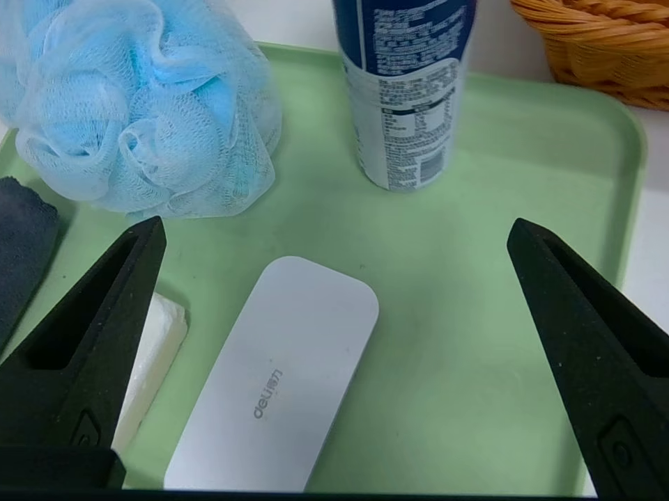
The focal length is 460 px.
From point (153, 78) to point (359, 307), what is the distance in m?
0.14

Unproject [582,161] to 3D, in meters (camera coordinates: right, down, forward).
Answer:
(0.131, -0.047, 0.252)

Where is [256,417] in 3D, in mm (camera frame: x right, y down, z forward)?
(-35, 74, 199)

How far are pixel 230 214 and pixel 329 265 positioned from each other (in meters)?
0.06

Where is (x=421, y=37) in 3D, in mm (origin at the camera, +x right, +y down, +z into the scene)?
(26, -65, 142)

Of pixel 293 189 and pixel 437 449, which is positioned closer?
pixel 437 449

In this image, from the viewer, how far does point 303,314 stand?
214mm

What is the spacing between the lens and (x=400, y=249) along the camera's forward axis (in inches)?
9.78

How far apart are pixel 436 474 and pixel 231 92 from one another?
0.651ft

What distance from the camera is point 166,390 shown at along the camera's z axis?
0.775 feet

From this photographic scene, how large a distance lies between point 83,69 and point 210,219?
0.12 metres

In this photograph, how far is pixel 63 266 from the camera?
26.9cm

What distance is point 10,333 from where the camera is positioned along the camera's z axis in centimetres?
25.4

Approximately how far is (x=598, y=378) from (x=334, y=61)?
25.1 cm

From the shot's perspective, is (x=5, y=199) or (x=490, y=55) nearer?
(x=5, y=199)

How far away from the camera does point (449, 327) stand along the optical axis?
23.1cm

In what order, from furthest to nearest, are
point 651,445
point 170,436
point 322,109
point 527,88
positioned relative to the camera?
point 322,109 → point 527,88 → point 170,436 → point 651,445

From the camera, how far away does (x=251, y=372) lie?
20.6 cm

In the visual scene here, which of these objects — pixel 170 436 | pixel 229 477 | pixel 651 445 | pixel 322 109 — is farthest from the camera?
pixel 322 109

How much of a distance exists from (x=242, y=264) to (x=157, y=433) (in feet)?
0.33

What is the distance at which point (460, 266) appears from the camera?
24.1cm

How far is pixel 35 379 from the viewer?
0.07m
